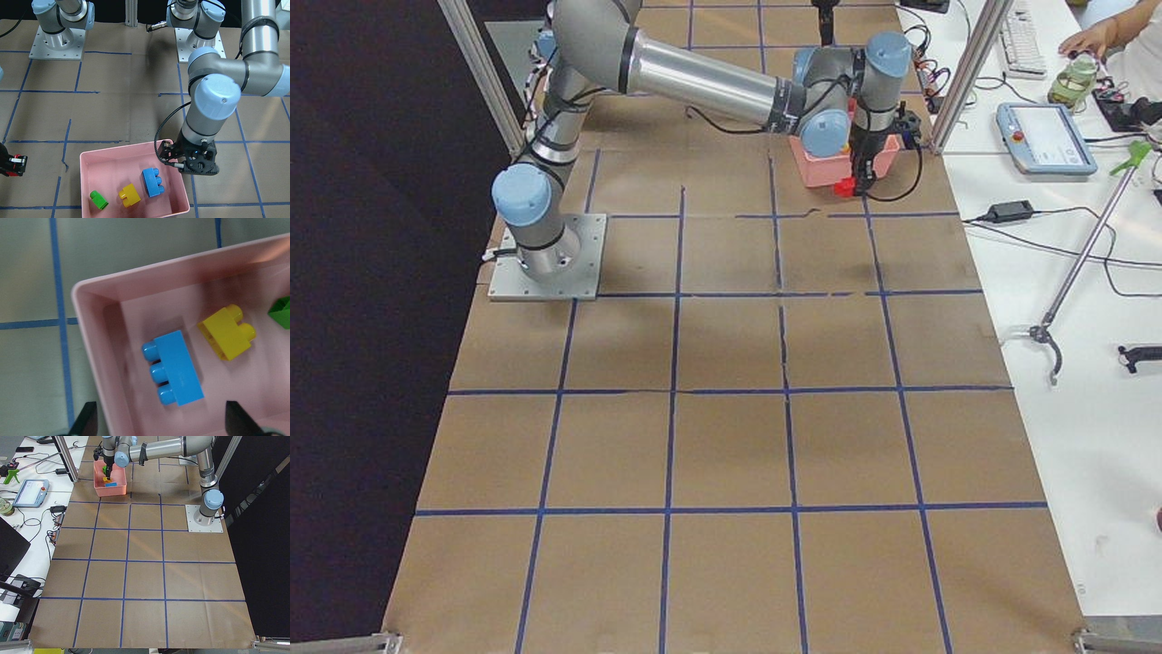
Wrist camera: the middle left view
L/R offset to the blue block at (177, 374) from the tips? Right by 2.8 cm.
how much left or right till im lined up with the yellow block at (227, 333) Right by 9.5 cm.
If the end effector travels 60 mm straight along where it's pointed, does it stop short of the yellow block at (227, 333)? Yep.
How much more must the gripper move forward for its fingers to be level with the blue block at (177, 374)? ~11.7 cm.
